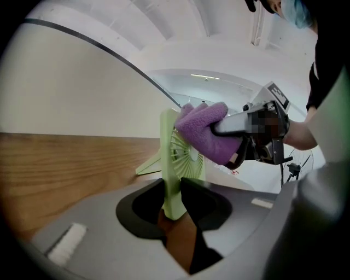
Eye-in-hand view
What distance is the fan at <172, 165> from the camera at (centimetres)? A rough figure will do. Format: JSON
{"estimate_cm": 10}
What is the depth value of point <143, 128> (centimetres)? A rough figure will do. Format: JSON
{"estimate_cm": 38}
Is the cloth at <205, 131> at a shallower depth than point <145, 82>? Format: JSON
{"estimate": true}
Point <131, 105> is how far from the camera (centimetres)? A rough figure will do. Format: JSON
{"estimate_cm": 28}
